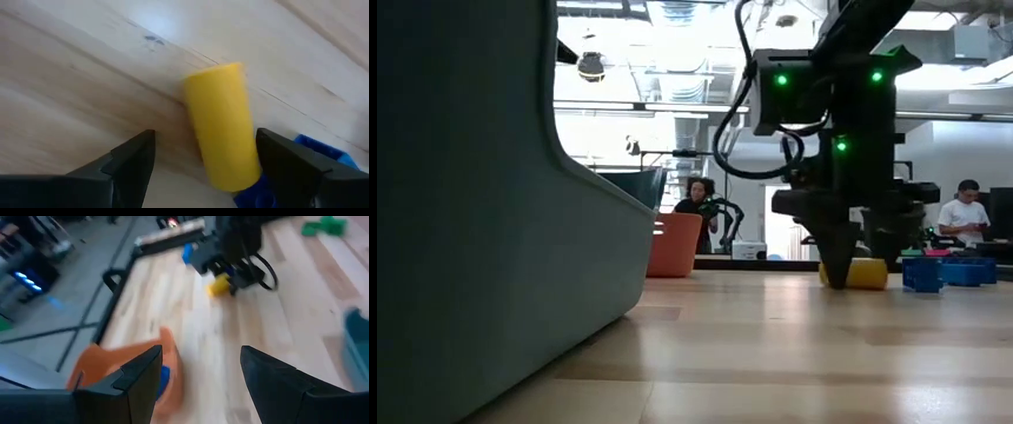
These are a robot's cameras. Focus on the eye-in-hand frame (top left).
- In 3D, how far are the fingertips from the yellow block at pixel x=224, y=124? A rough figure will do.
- Looks like 2 cm.
